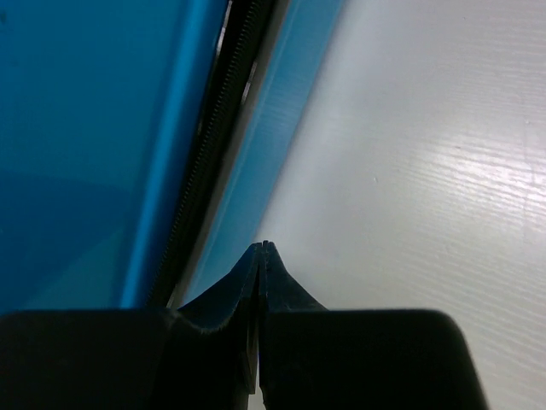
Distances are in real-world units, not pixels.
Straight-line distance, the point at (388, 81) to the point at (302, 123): 2.5 inches.
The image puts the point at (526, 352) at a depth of 7.2 inches.
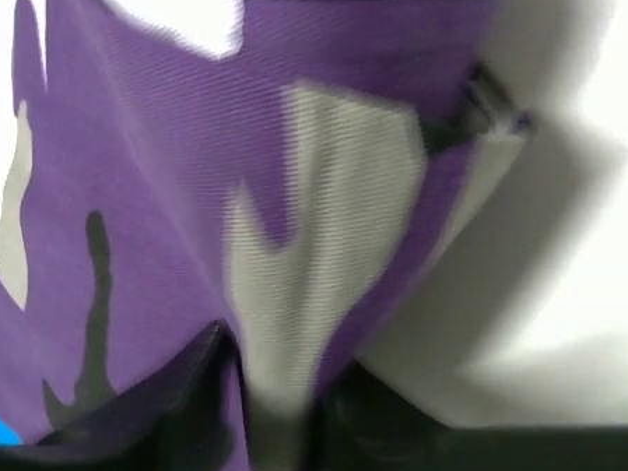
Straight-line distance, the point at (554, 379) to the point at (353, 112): 2.7 inches.
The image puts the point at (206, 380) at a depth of 4.0 inches.
